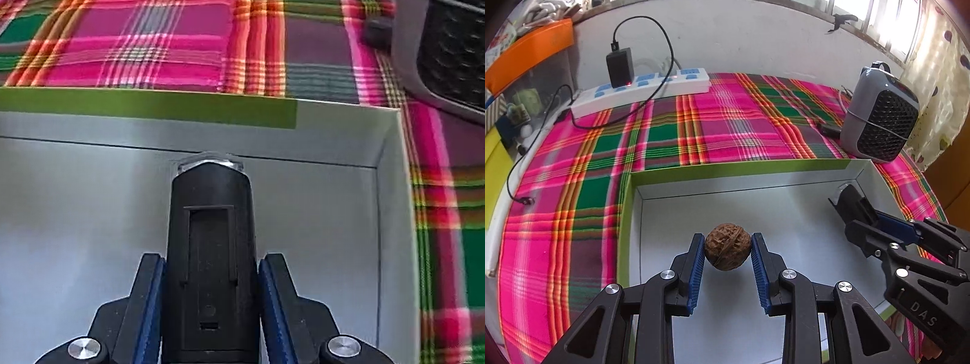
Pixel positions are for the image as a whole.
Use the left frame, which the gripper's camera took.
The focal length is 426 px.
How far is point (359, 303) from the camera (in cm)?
13.3
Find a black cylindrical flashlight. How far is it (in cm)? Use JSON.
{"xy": [209, 263], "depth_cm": 11.1}
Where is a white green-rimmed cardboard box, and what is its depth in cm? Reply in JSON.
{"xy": [101, 105], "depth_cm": 16.7}
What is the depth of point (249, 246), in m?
0.116
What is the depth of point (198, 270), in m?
0.111
